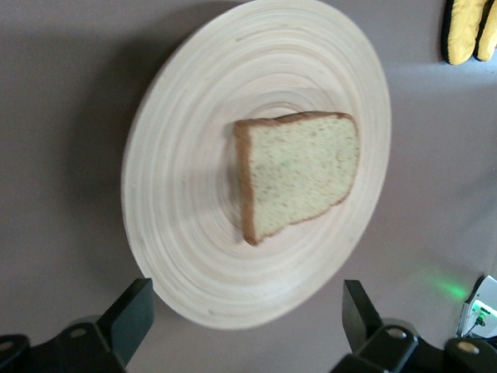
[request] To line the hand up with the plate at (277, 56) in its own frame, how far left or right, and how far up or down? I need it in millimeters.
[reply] right by 18, then up by 155
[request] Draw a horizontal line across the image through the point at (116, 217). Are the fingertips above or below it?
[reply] below
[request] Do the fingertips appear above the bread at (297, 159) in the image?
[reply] no
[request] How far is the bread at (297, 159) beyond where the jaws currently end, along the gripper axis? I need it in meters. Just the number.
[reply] 0.155
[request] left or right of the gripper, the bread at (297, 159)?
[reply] right
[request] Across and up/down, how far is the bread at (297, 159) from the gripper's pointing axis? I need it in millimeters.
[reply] right by 38, then up by 67
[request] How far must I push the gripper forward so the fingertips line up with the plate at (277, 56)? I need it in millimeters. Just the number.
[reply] 126
